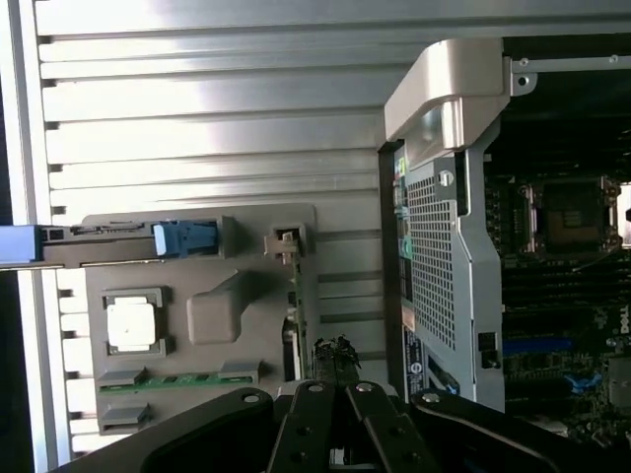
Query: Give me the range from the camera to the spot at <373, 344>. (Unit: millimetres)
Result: 378 mm or so.
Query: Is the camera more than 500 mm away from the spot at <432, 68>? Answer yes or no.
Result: no
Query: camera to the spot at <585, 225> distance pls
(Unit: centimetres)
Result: 36.0 cm.
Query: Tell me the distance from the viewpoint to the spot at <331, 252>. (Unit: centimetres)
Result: It's 37.5 cm away.
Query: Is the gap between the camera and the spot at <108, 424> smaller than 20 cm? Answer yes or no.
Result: no
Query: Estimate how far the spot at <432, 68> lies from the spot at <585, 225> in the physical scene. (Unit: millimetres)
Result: It's about 254 mm.
